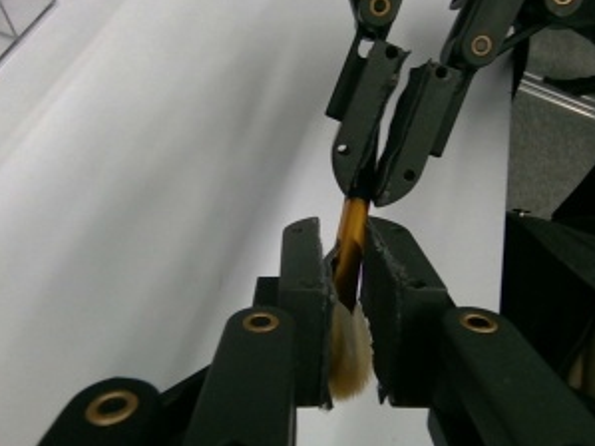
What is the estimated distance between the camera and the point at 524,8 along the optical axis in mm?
116

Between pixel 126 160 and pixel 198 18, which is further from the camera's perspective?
pixel 198 18

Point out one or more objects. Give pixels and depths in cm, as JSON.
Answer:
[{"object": "pale bristle tuft", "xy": [347, 355], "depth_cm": 8.7}, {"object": "small paintbrush", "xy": [351, 249], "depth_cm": 9.9}]

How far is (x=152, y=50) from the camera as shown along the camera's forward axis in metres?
0.258

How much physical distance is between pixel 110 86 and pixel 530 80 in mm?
1242

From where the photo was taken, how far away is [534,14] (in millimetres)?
114

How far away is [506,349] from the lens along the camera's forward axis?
0.204 ft

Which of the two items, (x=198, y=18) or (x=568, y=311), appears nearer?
(x=198, y=18)

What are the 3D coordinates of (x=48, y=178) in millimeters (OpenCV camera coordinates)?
(-121, -22, 212)

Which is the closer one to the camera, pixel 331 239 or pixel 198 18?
pixel 331 239

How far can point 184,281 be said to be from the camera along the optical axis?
0.661 feet

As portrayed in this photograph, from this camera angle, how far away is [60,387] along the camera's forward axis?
174 millimetres

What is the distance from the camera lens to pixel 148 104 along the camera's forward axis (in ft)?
0.791

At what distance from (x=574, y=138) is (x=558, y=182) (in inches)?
7.11

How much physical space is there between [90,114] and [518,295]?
0.332 meters

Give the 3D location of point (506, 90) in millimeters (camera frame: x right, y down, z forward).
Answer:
(145, -92, 297)

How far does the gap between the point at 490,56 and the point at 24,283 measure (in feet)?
0.652

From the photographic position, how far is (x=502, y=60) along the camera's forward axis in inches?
12.23
